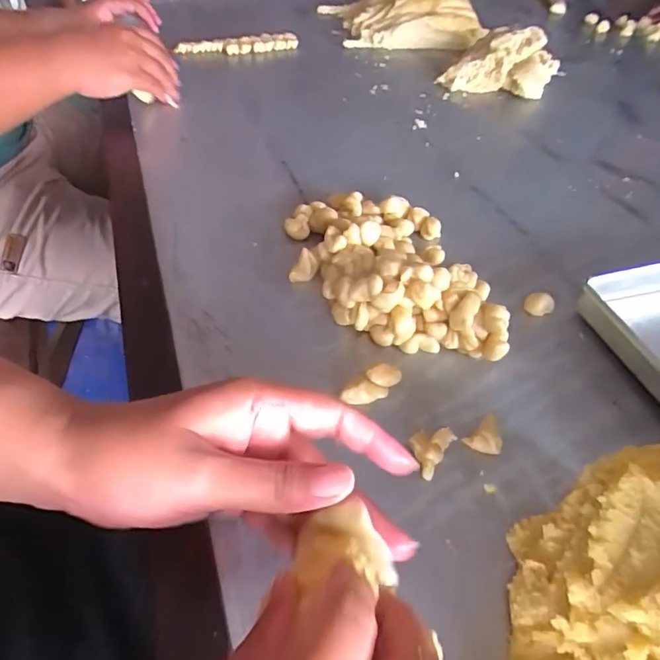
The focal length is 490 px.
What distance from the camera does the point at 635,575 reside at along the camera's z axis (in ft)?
0.658

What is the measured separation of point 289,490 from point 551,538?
0.150 metres

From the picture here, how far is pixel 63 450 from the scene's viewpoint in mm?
212

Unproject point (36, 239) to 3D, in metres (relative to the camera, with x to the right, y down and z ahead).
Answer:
(-0.393, -0.122, 0.654)

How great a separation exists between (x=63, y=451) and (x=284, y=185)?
1.255ft

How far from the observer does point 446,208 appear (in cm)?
52.5

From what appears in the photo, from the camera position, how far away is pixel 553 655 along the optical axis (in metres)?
0.232

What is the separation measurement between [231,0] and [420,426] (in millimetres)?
1100

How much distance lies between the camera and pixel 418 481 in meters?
0.300

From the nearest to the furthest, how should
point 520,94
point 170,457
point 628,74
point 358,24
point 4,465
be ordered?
point 170,457, point 4,465, point 520,94, point 628,74, point 358,24

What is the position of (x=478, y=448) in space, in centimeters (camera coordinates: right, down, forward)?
(9.5, 7.6, 31.3)

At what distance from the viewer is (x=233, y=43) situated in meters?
0.786

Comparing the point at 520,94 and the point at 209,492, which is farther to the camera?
the point at 520,94

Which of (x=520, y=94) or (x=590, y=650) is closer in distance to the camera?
(x=590, y=650)

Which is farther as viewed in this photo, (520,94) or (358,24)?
(358,24)

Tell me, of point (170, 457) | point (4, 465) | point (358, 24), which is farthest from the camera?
point (358, 24)

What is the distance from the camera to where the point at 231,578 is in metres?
0.255

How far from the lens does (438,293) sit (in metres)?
0.358

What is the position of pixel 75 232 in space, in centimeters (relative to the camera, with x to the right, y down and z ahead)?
(-34.8, -13.3, 66.8)

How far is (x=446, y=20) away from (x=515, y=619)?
34.05 inches

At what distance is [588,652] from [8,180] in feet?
2.628

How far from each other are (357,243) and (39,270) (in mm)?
492

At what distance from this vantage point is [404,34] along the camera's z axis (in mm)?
823
